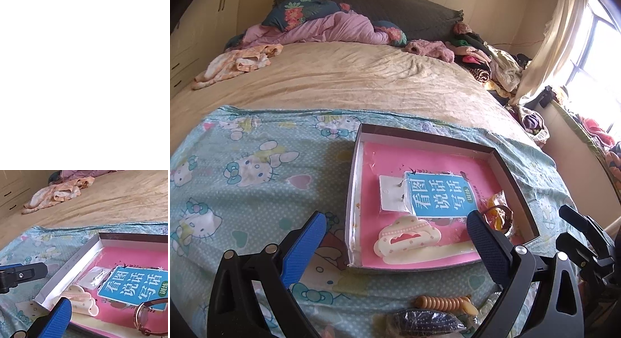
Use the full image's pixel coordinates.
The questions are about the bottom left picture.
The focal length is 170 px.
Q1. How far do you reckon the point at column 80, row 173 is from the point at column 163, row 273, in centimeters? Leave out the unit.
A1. 137.2

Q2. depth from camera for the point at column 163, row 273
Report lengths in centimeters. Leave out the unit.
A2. 27.5

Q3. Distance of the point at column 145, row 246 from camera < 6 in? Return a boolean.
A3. False

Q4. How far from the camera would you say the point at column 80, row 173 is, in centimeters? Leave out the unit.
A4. 141.4

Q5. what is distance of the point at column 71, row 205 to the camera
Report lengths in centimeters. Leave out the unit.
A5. 86.4

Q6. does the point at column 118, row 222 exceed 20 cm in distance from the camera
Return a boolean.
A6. True

